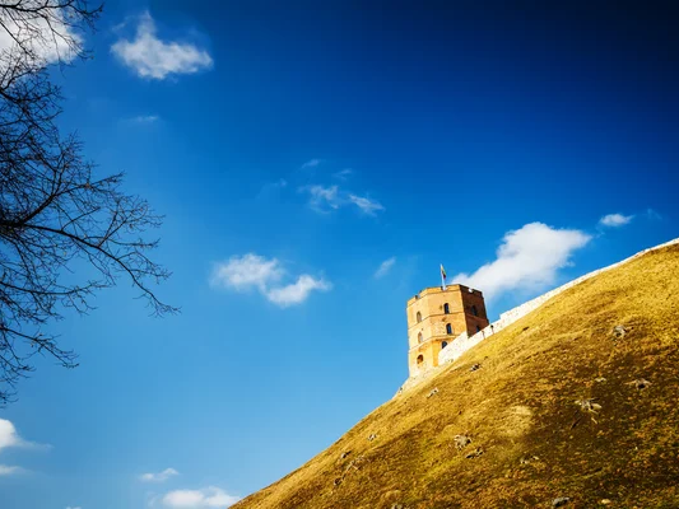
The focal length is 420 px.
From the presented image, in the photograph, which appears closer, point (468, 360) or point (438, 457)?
point (438, 457)

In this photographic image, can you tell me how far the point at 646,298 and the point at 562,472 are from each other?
53.2ft

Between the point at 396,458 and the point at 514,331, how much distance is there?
17.4m

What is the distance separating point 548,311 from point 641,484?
79.4ft

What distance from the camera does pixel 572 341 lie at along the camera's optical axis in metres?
24.3

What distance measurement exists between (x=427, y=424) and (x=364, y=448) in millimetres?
5919

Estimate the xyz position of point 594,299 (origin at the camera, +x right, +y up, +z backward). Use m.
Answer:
(18.08, -3.22, -29.74)

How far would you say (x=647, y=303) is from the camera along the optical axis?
24284 mm

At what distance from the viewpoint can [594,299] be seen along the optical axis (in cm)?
2974

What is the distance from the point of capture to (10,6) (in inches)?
178

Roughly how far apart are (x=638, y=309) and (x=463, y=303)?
3206cm

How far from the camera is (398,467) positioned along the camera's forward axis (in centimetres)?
2149

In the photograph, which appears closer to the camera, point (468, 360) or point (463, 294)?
point (468, 360)

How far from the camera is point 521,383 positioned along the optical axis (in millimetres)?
22381

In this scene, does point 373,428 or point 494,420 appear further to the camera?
point 373,428

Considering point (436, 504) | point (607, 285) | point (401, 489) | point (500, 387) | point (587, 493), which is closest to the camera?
point (587, 493)

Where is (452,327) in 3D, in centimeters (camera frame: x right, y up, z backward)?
(1483, -958, -5464)

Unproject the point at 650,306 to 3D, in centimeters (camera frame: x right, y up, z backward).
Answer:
(1764, -293, -2381)

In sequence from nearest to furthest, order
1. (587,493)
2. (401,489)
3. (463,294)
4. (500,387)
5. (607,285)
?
(587,493)
(401,489)
(500,387)
(607,285)
(463,294)

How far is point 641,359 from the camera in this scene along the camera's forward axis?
1877 centimetres

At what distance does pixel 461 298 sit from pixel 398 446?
3495 cm

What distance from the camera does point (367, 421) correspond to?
4070 cm

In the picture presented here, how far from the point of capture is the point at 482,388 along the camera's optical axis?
993 inches
